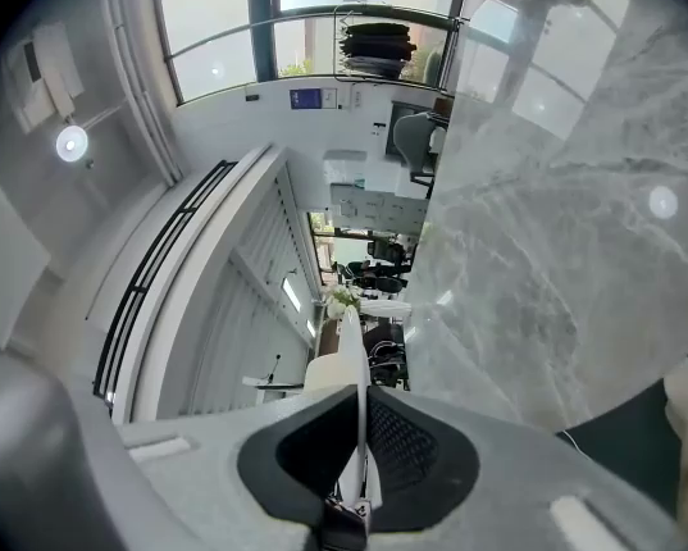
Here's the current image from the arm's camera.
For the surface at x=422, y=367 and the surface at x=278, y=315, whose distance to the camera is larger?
the surface at x=278, y=315
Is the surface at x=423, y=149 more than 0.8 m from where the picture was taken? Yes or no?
yes
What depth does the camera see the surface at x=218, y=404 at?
2.02 m
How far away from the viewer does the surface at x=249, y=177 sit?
2.42 m
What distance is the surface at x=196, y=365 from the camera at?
1.78 m
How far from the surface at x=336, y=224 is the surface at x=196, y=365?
3.12 m
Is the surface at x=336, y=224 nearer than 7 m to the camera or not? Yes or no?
yes
